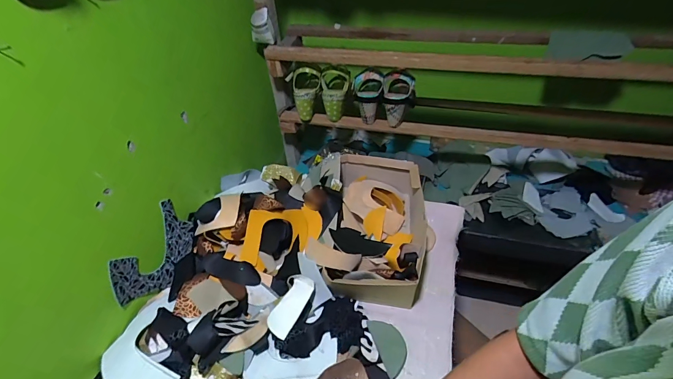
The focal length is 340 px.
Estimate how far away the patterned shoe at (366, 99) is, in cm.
93.5
